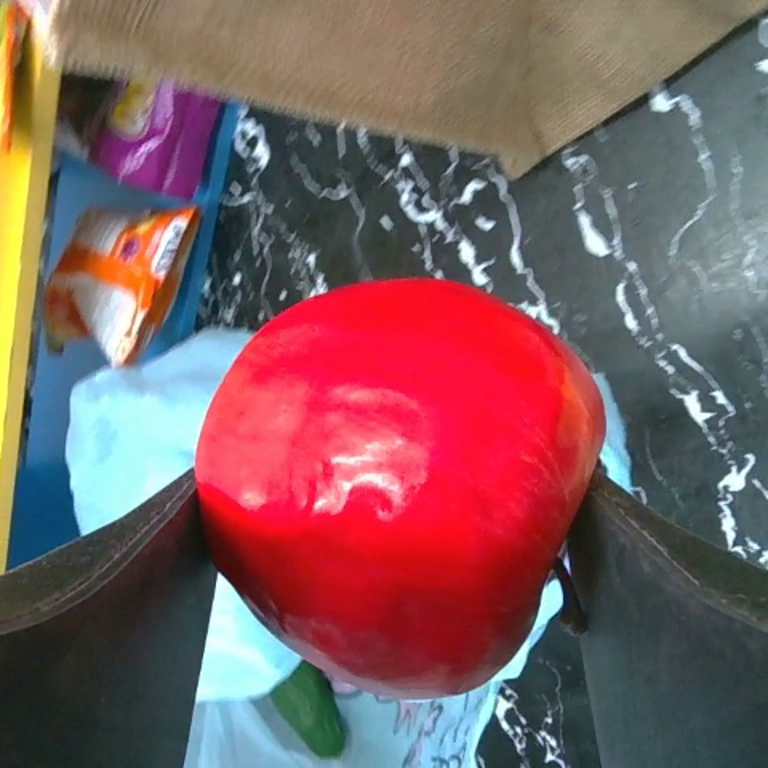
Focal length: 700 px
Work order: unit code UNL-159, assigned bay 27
Distance between the red plastic apple at (399, 480) and the orange packet at (119, 280) please
Use inches. about 17.5 in
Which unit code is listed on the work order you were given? The unit code listed is UNL-159.
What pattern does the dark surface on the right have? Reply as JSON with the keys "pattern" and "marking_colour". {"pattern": "marble-like veins", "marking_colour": "white"}
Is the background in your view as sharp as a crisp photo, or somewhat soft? Somewhat soft and blurry
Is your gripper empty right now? No, it isn't.
